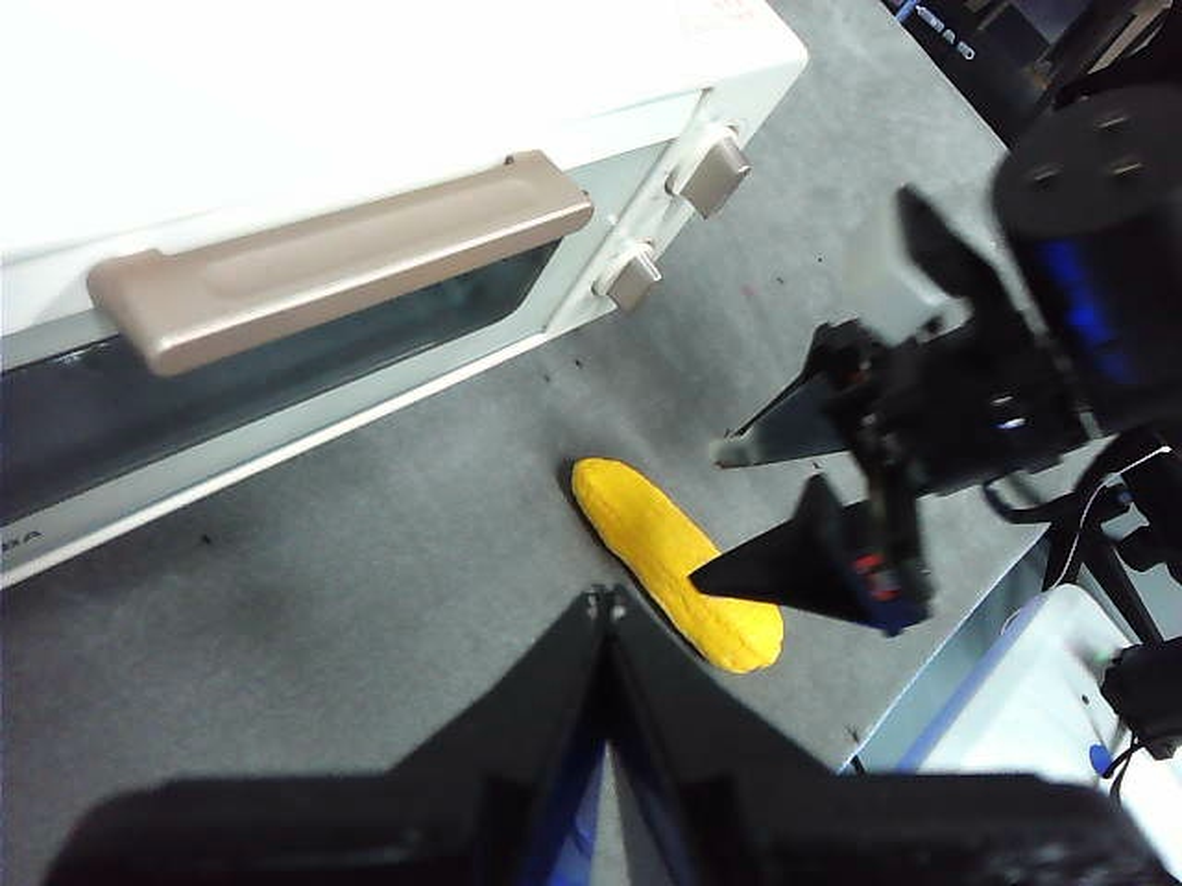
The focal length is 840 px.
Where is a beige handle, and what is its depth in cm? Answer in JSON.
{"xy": [211, 303], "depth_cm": 18.6}
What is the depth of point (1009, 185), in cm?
23.3
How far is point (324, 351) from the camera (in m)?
0.300
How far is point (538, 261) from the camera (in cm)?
35.0
